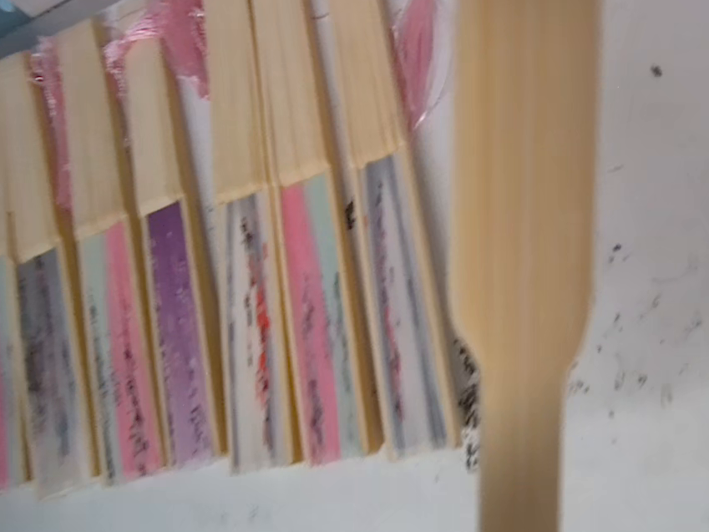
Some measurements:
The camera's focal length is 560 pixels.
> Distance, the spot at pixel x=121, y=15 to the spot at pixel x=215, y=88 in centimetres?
7.3
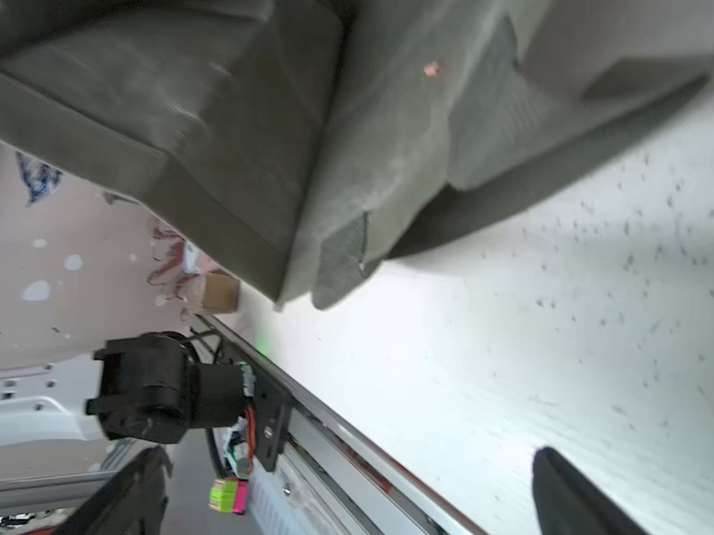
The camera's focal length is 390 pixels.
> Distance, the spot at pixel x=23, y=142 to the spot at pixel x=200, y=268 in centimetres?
38.8
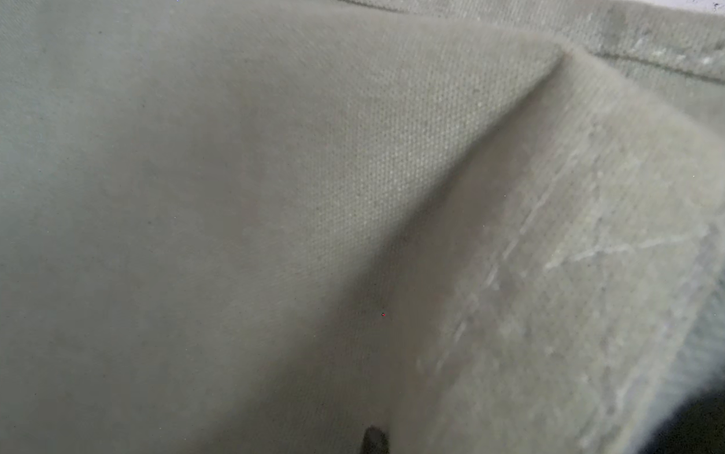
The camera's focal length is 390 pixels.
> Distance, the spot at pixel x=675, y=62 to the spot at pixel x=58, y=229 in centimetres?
17.9
